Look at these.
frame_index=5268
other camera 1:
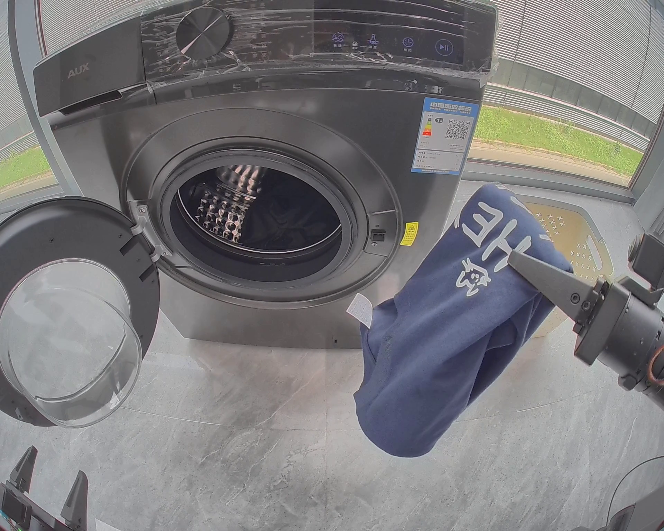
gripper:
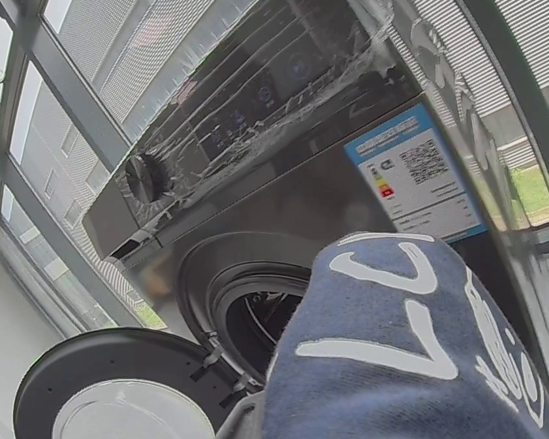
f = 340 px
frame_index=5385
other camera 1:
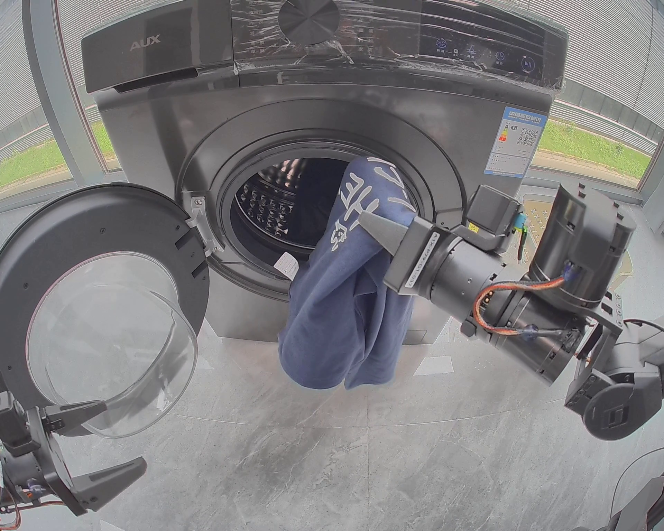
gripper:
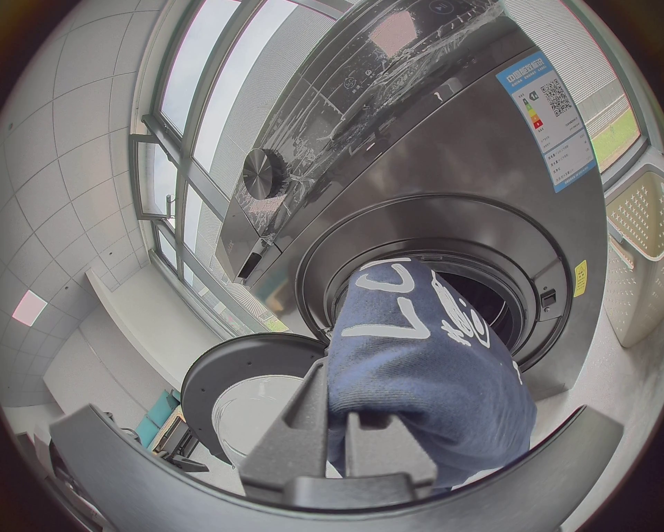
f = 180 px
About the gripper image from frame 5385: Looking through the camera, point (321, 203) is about 0.19 m away.
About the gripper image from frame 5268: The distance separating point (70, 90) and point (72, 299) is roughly 2.70 m.
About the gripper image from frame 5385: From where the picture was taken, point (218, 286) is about 2.31 m away.
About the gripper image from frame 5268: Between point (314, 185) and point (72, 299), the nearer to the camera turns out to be point (314, 185).
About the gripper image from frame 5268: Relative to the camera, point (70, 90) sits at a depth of 1.41 m.
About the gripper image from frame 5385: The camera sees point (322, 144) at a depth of 0.14 m.
